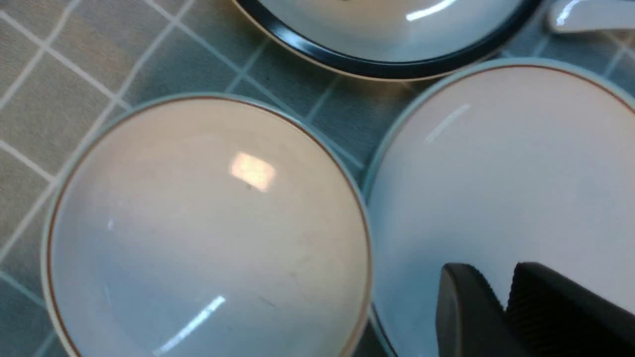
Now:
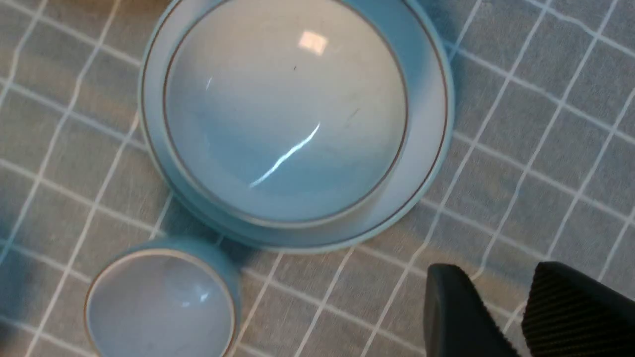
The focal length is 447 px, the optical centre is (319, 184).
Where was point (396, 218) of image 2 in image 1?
out of view
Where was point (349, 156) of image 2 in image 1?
hidden
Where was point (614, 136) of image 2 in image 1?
out of view
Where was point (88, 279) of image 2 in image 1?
out of view
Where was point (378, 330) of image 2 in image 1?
out of view
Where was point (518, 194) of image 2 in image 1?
out of view
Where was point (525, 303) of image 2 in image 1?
on the gripper
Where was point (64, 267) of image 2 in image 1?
out of view
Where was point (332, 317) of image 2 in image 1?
out of view
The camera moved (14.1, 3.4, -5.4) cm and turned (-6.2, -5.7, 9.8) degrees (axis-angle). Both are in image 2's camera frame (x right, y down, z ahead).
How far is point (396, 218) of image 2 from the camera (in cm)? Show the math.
In image 1: out of view, so can't triangulate
Estimated depth ≈ 26.7 cm
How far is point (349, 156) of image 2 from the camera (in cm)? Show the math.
In image 1: hidden, so can't triangulate
Estimated depth ≈ 26.1 cm
